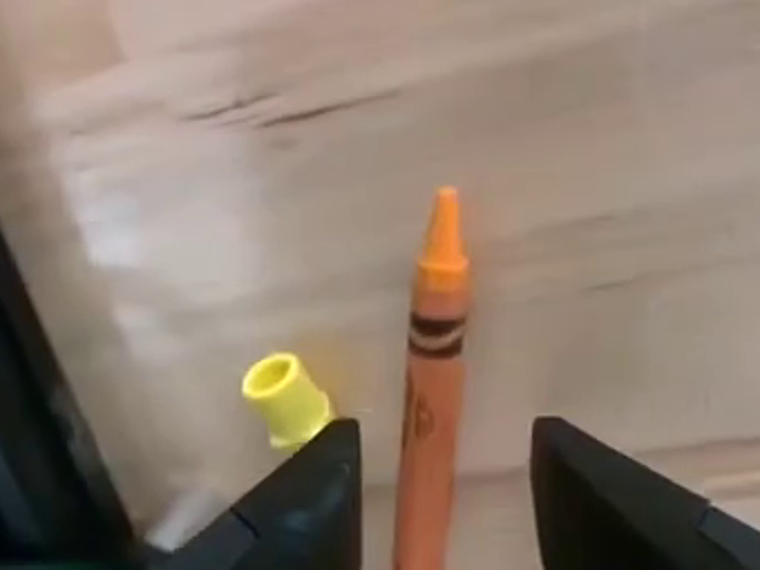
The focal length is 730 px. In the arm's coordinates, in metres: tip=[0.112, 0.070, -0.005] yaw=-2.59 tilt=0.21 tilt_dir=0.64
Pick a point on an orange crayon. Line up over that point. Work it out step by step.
Orange crayon: pixel (430, 448)
Where the gripper would land: (454, 452)
Offset right in the image ~ -0.004 m
Offset up in the image ~ 0.000 m
Image right, in the arm's axes = (cos(yaw), sin(yaw)) = (cos(-2.59), sin(-2.59)) = (-0.852, -0.524)
Image up, in the arm's axes = (-sin(yaw), cos(yaw)) = (0.524, -0.852)
Move = offset right * image right + offset up * image up = -0.004 * (-0.852, -0.524) + 0.000 * (0.524, -0.852) = (0.003, 0.002) m
New position = tip + move = (0.112, 0.070) + (0.003, 0.002) = (0.115, 0.072) m
Distance to move = sqrt(0.003**2 + 0.002**2) = 0.004 m
Already lined up (within 0.02 m)? 0.004 < 0.02, so yes
